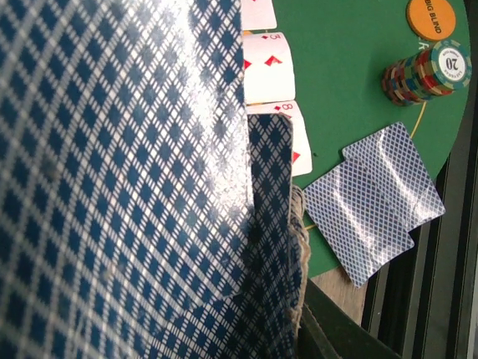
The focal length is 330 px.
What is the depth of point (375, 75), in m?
0.286
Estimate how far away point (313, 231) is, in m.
0.251
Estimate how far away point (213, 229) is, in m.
0.062
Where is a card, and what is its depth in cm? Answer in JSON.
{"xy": [269, 69], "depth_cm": 25.7}
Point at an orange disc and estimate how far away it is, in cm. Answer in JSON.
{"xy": [430, 13], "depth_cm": 30.5}
